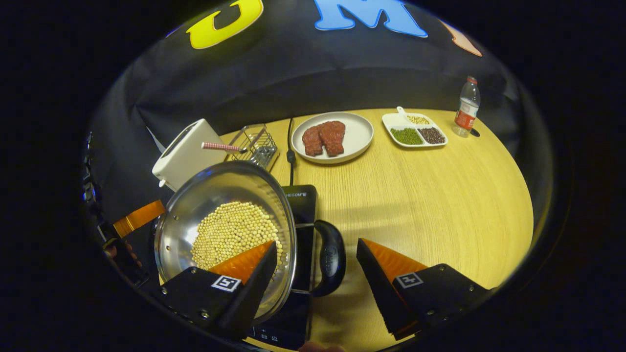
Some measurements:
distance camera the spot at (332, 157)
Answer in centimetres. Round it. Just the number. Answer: 34
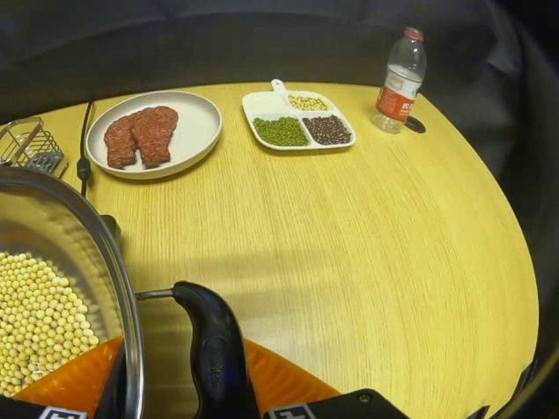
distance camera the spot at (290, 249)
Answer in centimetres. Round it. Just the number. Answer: 31
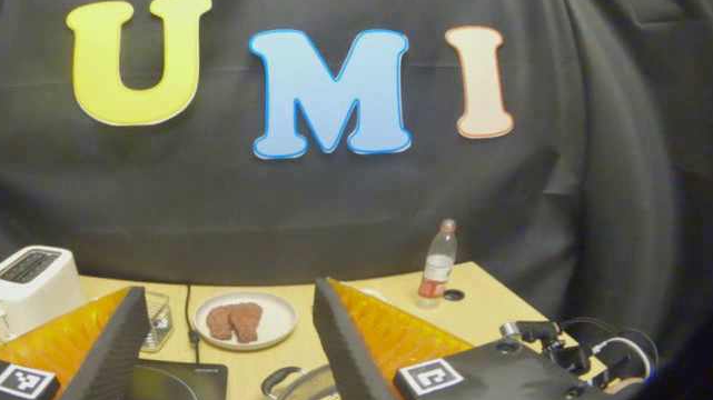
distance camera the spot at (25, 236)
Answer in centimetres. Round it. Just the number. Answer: 64
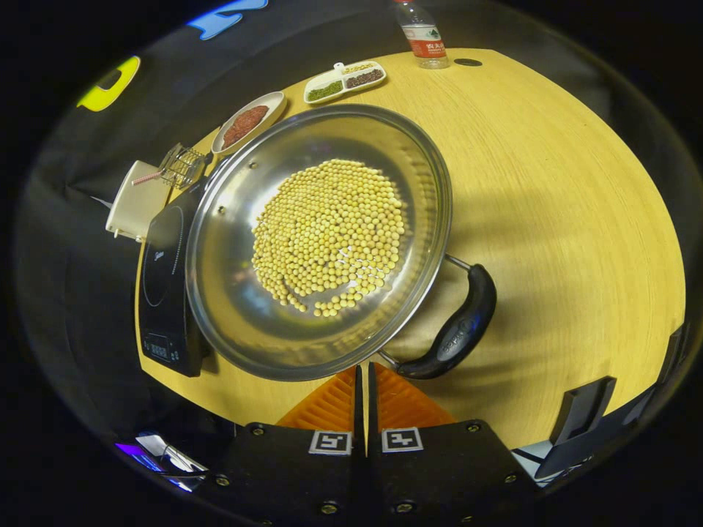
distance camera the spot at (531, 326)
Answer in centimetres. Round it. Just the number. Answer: 15
